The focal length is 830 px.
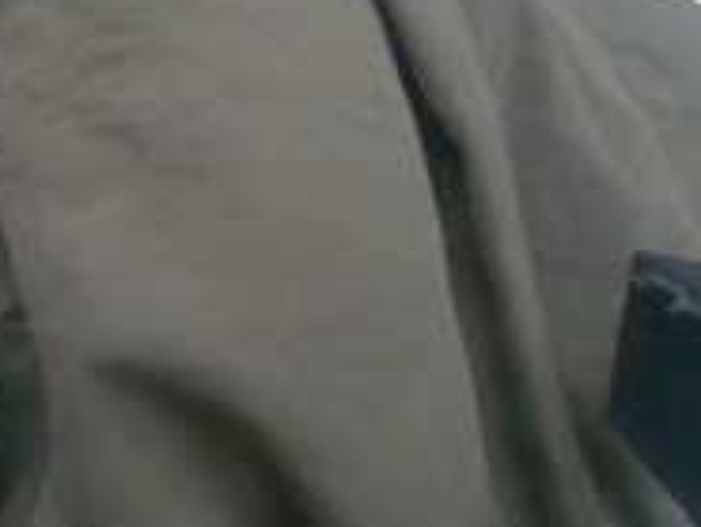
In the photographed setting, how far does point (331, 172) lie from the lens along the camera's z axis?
6.9 centimetres

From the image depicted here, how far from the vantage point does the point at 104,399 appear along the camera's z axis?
59mm

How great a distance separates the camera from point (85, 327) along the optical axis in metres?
0.060

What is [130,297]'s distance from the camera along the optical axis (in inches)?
2.38

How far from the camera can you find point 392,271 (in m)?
0.068

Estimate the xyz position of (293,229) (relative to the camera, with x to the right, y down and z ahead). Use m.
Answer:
(-0.005, -0.003, 0.066)

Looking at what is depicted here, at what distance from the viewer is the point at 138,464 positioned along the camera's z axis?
2.28 inches

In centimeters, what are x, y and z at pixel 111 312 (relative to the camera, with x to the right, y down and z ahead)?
(-1.8, 0.4, 6.0)

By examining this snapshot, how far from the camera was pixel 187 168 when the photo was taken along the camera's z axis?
0.065 meters

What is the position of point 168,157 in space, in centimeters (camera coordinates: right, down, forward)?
(-1.5, -0.9, 6.5)

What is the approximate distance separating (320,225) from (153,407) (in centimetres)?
2.0

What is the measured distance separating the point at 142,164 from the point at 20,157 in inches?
0.43

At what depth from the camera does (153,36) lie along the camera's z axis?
0.068 meters

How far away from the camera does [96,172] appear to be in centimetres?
6.5

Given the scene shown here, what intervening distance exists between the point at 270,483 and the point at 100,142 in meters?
0.030
